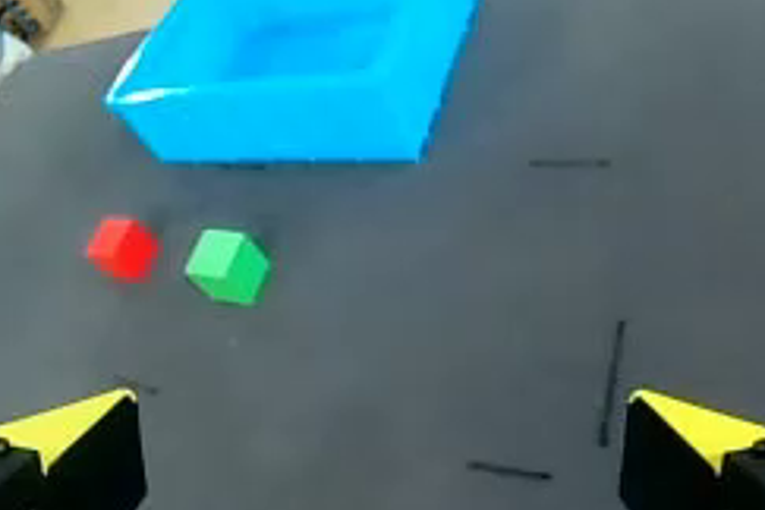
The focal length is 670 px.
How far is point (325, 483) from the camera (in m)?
0.277
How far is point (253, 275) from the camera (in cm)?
36.1
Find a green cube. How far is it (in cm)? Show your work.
Location: (228, 266)
Edges: (191, 253), (269, 279)
Span in the image = sqrt((269 - 191)**2 + (279 - 253)**2) = 82 px
Real span ~ 4.7 cm
Depth = focal length * real span / span in the image = 670 * 4.7 / 82 = 38.4 cm
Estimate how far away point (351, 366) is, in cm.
31.4
